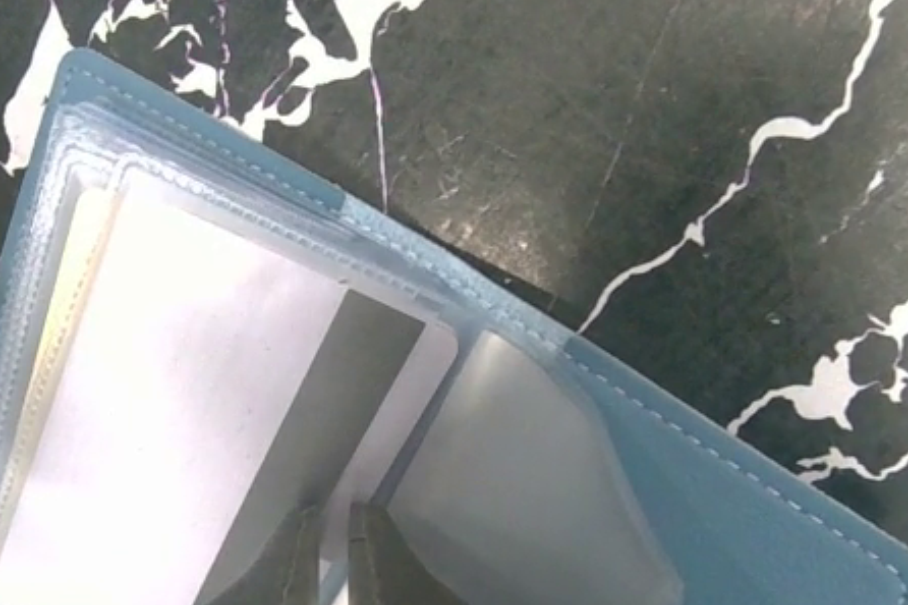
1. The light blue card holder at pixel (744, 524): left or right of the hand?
Right
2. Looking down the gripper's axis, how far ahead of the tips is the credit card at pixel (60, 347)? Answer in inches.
0.7 inches
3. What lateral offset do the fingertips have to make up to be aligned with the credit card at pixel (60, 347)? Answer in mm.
Left 38 millimeters
